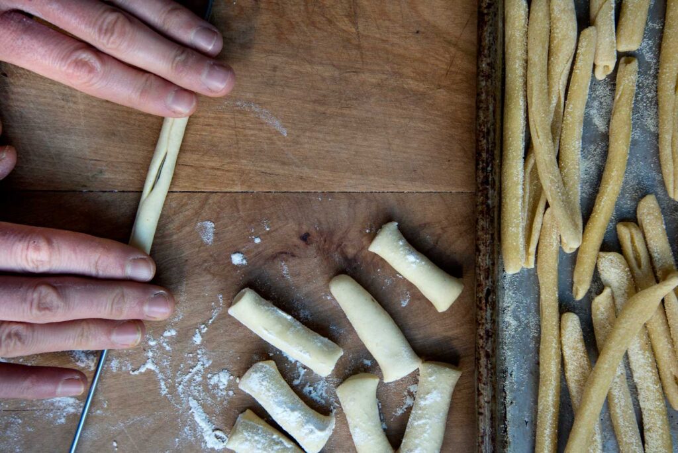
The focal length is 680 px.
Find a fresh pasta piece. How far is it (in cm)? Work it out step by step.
Position in the image: (609, 177)
Endpoints: (578, 299), (635, 59)
Apparent size = sqrt((635 - 578)^2 + (299 - 59)^2) = 247 px
Physical size: about 11.3 cm
Distance = focal length * physical size / apparent size = 680 * 11.3 / 247 = 31.1 cm
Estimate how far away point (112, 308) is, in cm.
29.8
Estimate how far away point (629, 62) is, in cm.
31.9
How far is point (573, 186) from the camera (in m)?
0.31
